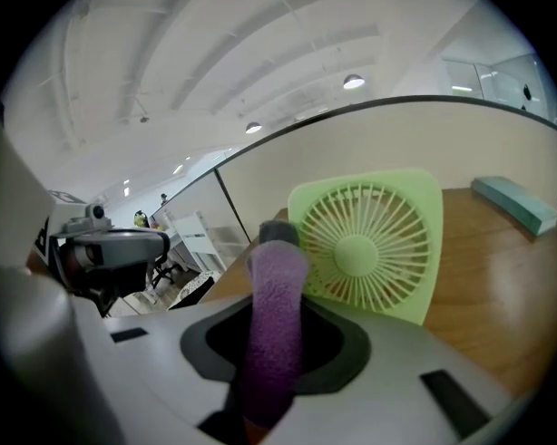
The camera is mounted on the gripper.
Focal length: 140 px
Determine whether pixel (299,160) is positioned farther from the camera than the spot at (276,300).
Answer:
Yes.
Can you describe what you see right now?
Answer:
A fuzzy purple item with a dark end is at my gripper, with a light green square fan behind it on a brown table, a teal box to the right, and a white-ceilinged room in the background.
Pixel (394,251) or pixel (248,129): which one is nearer the camera?
Answer:
pixel (394,251)
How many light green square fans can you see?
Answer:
One
How far off is pixel (219,225) from pixel (259,151) (centimetres)?
Answer:
55.4
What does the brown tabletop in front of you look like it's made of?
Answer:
Wood
Compute the norm of the vector from pixel (273,137) to the spot at (276,300). I need it in centimetres.
Answer:
48.6
